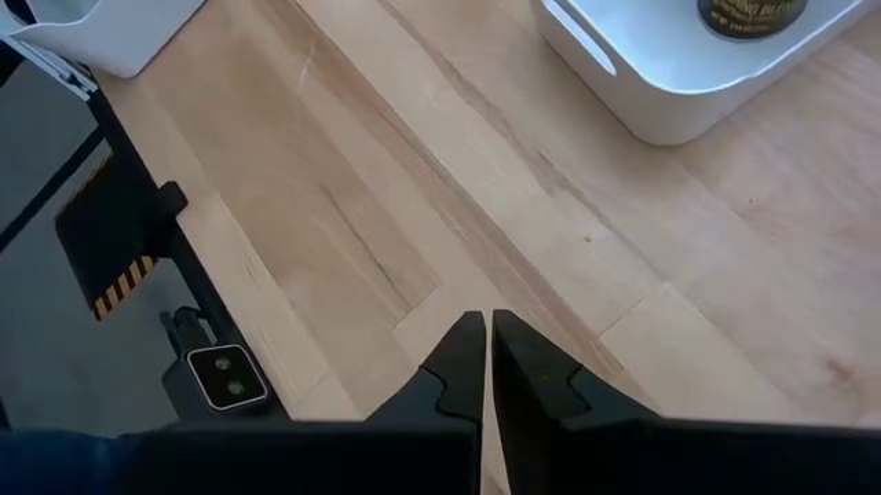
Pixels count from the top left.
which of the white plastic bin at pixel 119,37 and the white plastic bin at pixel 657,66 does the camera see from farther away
The white plastic bin at pixel 119,37.
